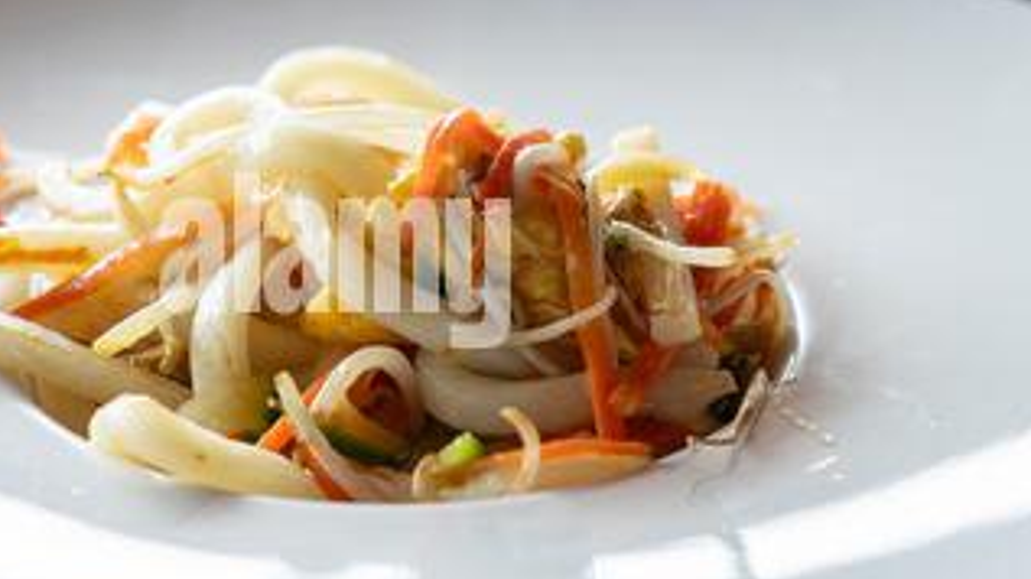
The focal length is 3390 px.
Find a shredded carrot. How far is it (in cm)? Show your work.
Location: (587, 297)
Endpoints: (551, 174), (613, 437)
Size in the image = √((613 − 551)² + (437 − 174)²) = 270 px
True size ≈ 4.4 cm
Depth = focal length × true size ÷ size in the image = 3390 × 4.4 ÷ 270 = 55.2 cm
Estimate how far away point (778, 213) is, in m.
0.608
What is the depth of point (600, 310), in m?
0.549
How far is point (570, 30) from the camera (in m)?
0.662
